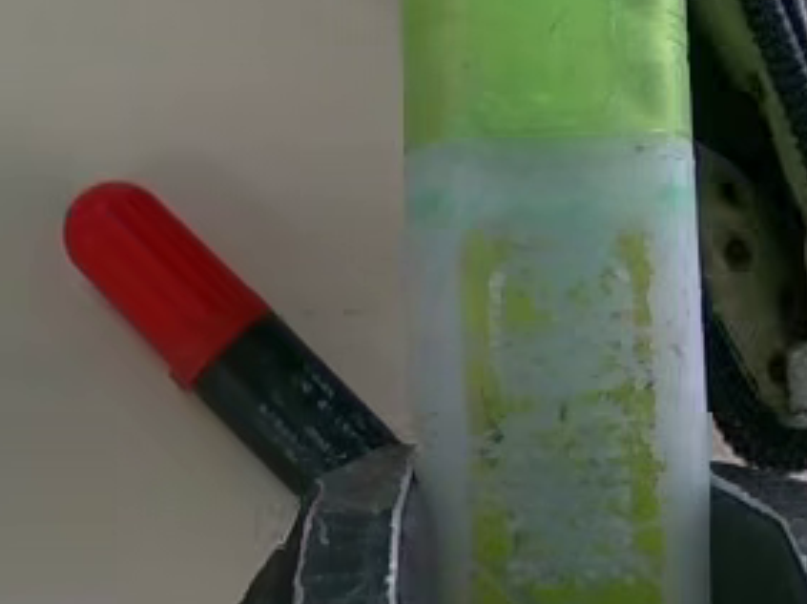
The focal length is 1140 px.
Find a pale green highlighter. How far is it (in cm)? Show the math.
Pixel: (545, 10)
Edge pixels: (418, 417), (701, 406)
Size in pixels = sqrt((701 - 418)^2 + (417 - 406)^2) = 283 px
Actual size: about 2.2 cm
Distance = focal length * actual size / size in pixels = 1140 * 2.2 / 283 = 8.9 cm
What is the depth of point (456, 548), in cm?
8.8
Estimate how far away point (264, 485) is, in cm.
17.7
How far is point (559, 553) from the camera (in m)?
0.086
